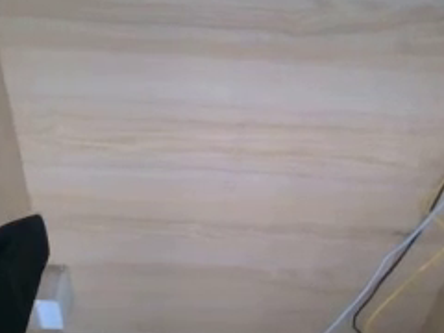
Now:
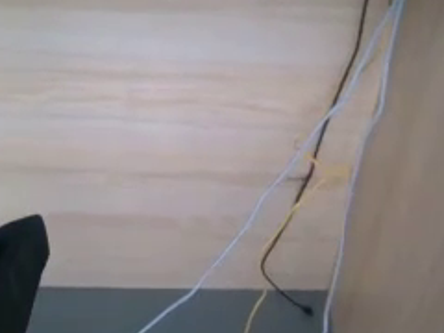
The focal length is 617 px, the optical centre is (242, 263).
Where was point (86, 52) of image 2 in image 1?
[198, 101]
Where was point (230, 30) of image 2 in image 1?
[361, 80]
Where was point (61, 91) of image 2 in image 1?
[165, 142]
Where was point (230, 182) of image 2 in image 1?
[333, 235]
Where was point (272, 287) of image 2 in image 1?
out of view
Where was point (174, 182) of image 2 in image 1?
[273, 235]
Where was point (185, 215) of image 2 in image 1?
[279, 268]
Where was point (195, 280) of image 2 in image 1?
out of view
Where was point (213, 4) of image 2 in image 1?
[348, 53]
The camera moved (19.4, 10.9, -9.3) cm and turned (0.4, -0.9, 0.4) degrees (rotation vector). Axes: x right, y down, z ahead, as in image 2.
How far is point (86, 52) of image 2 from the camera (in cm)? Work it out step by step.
In image 1: (198, 101)
Lens distortion: small
With the camera's turn undone = (198, 101) rotated by (-0.4, 0.9, -0.4) degrees = (207, 106)
Shift in x = 207 − 86 = 121 px
Pixels from centre = 207 − 242 = -35 px
Depth = (focal length × move right − pixels from centre × move ahead) ÷ shift = (617 × 19.4 − (-35) × (-9.3)) ÷ 121 = (11969.8 − 325.5) ÷ 121 = 11644.3 ÷ 121 = 96.2 cm
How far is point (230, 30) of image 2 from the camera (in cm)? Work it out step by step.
In image 1: (361, 80)
Lens distortion: small
With the camera's turn undone = (361, 80) rotated by (-0.4, 0.9, -0.4) degrees = (370, 83)
Shift in x = 370 − 230 = 140 px
Pixels from centre = 370 − 242 = 128 px
Depth = (focal length × move right − pixels from centre × move ahead) ÷ shift = (617 × 19.4 − 128 × (-9.3)) ÷ 140 = (11969.8 − (-1190.4)) ÷ 140 = 13160.2 ÷ 140 = 94.0 cm
